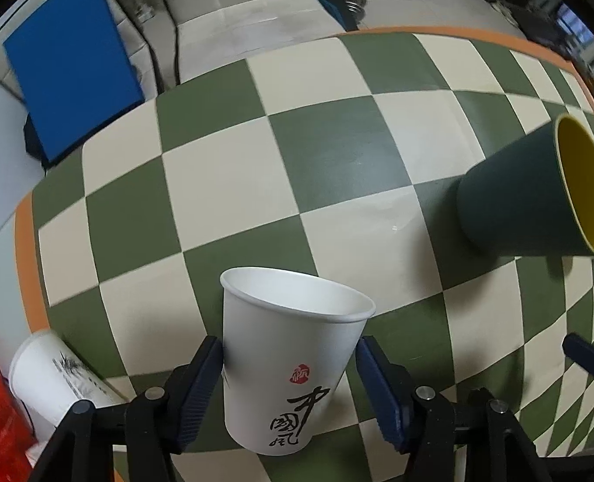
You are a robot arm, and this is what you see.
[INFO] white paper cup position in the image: (286, 357)
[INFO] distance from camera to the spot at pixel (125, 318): 0.161 m
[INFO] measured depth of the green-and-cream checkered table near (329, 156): 0.171 m
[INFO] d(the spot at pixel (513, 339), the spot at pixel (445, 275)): 0.096 m
